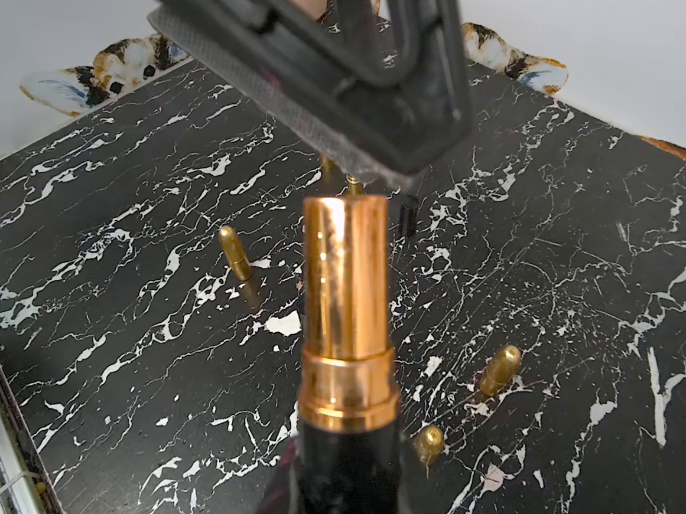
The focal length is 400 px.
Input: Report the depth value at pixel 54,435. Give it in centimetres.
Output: 35.6
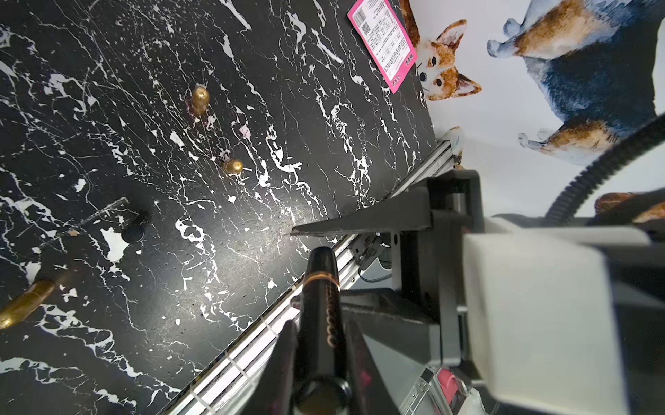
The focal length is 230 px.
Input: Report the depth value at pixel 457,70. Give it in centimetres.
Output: 52.3
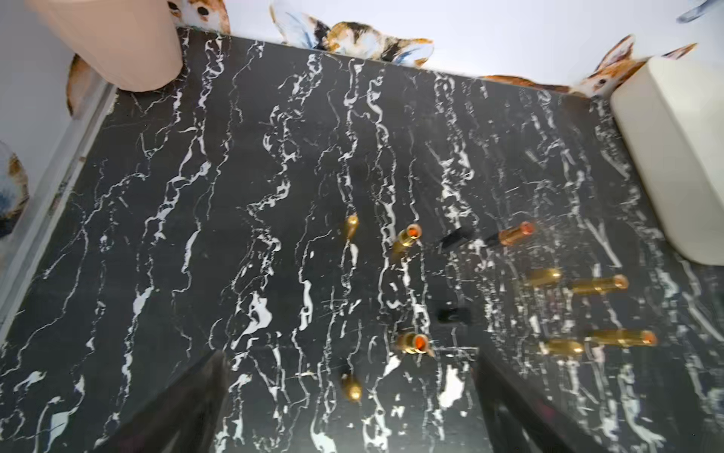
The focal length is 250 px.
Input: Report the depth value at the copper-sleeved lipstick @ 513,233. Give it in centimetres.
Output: 31.2
